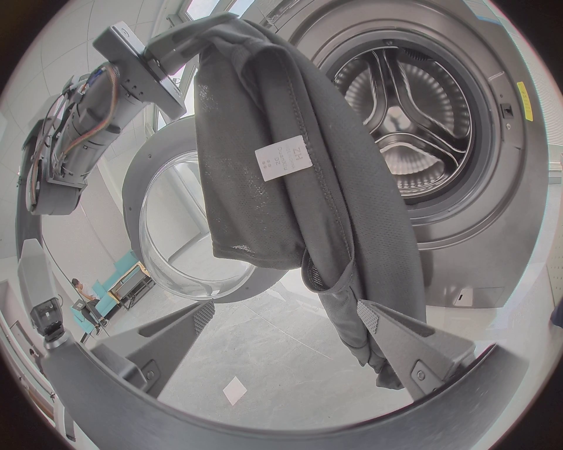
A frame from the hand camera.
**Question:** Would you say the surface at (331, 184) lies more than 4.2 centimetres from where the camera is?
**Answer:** yes

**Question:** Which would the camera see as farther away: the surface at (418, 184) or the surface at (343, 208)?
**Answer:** surface at (418, 184)

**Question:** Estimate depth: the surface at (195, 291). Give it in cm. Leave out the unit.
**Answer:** 28

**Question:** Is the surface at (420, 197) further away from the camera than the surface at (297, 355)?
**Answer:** no

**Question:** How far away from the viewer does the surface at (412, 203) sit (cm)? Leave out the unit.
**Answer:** 26

